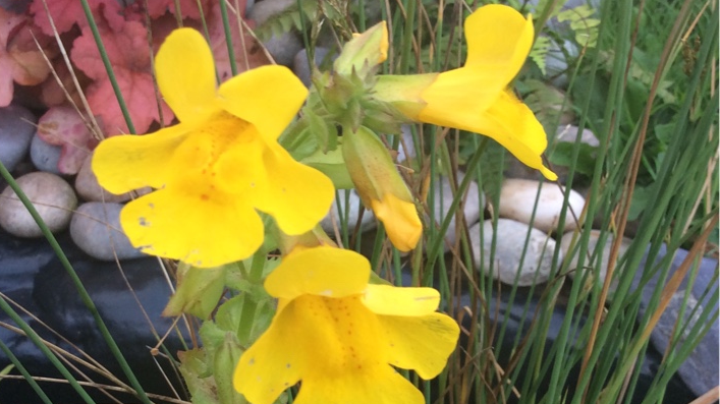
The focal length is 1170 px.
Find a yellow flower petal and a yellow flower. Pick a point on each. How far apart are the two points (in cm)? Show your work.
Yellow flower petal: at (196, 226), depth ≈ 21.2 cm
Yellow flower: at (213, 161), depth ≈ 21.6 cm
Gap in the image plane ≈ 1.3 cm
Depth gap = 21.6 − 21.2 = 0.4 cm
Total distance = √(gap in the image plane² + depth gap²) = √(1.3² + 0.4²) = 1.4 cm
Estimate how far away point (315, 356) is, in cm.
22.6
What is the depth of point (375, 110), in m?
0.220
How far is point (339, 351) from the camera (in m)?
0.226
